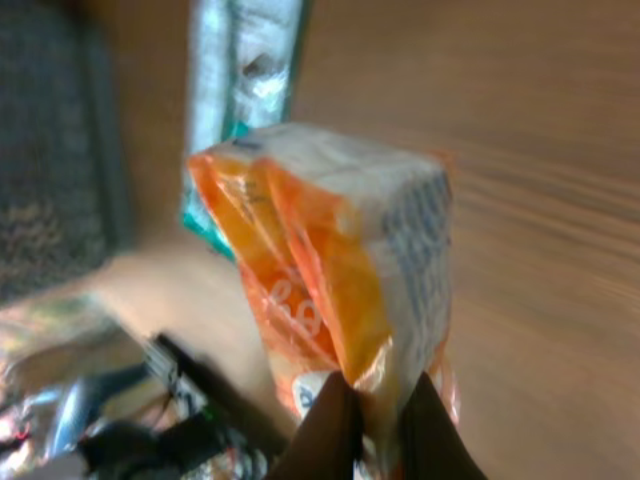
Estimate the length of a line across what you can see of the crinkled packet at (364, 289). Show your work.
Physical size: about 6.2 cm
Edge pixels: (300, 125), (407, 398)
Size in pixels = sqrt((407 - 300)^2 + (398 - 125)^2) = 293 px
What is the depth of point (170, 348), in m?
0.64
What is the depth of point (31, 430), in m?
1.77
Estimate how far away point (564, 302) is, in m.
0.24
